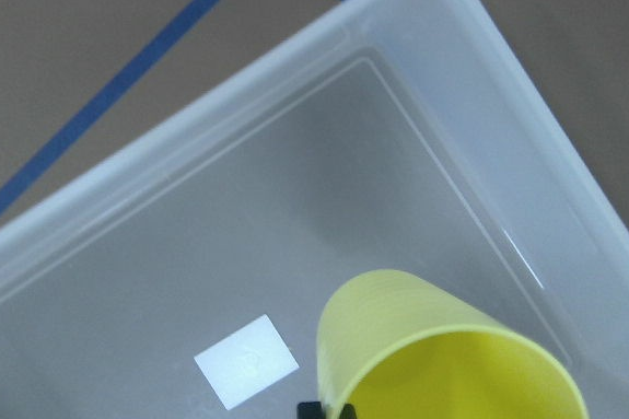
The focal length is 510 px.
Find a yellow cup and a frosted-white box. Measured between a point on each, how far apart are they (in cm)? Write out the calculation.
Yellow cup: at (437, 355), depth: about 22.7 cm
Frosted-white box: at (453, 103), depth: about 23.5 cm
Gap in the image plane: about 11.4 cm
Depth gap = 23.5 - 22.7 = 0.8 cm
Straight-line distance = sqrt(gap in the image plane^2 + depth gap^2) = sqrt(11.4^2 + 0.8^2) = 11.4 cm
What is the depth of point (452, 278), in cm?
27.6
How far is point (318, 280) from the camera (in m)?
0.274
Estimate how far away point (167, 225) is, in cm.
27.0
